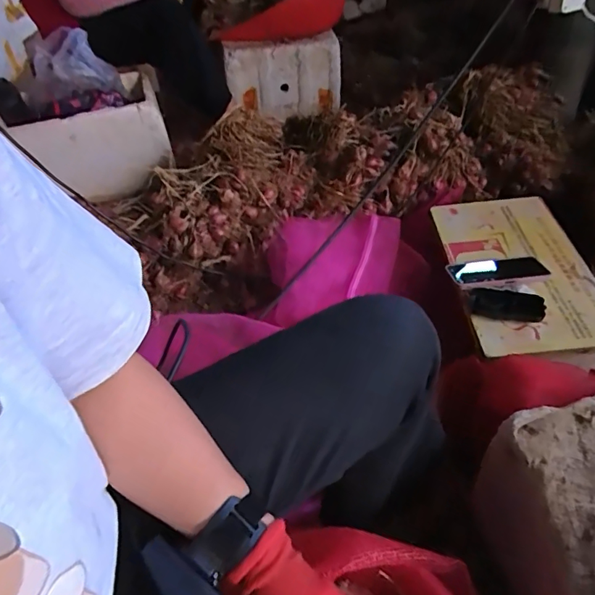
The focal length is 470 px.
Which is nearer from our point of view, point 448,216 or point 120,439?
point 120,439

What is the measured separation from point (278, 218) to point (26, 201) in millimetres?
884

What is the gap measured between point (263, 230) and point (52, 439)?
35.21 inches

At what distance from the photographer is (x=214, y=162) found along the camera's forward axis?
1.16 meters

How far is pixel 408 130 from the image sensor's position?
1134 mm

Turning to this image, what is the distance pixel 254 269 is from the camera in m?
1.08

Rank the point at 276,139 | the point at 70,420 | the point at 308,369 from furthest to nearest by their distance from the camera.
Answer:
the point at 276,139 > the point at 308,369 > the point at 70,420

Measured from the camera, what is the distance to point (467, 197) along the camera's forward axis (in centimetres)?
109.7

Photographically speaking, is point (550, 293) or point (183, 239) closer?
point (550, 293)

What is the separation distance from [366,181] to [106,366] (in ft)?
2.91

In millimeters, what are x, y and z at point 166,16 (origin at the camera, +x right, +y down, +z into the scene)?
(-369, -793, 1339)

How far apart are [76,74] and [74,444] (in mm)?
1364

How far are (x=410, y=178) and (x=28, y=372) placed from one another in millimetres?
1003

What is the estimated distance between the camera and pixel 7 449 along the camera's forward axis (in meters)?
0.23

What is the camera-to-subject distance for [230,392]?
43.7 cm

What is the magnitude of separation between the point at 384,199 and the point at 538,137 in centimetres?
46.3

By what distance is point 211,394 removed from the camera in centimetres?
43.9

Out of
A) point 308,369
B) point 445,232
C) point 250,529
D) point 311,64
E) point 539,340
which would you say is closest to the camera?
point 250,529

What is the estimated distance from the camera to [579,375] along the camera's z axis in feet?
2.39

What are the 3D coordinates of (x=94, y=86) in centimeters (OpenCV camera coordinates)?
(-59.5, -61.9, 138.9)

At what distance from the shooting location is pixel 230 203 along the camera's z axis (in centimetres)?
106.3

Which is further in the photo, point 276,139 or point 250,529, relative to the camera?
point 276,139

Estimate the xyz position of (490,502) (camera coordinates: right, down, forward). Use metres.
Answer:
(0.245, 0.260, 0.601)
